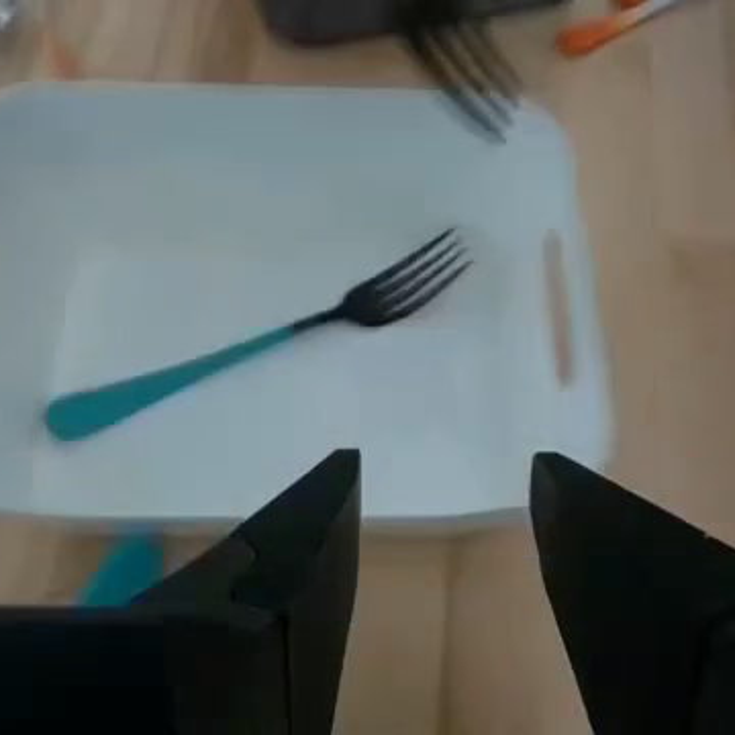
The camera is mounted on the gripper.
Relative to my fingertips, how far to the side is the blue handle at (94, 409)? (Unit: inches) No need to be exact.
5 inches to the left
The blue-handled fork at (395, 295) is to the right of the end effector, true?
nope
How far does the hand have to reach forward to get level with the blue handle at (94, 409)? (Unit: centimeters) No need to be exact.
13 centimeters
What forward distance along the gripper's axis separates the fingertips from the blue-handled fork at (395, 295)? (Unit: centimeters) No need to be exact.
17 centimeters
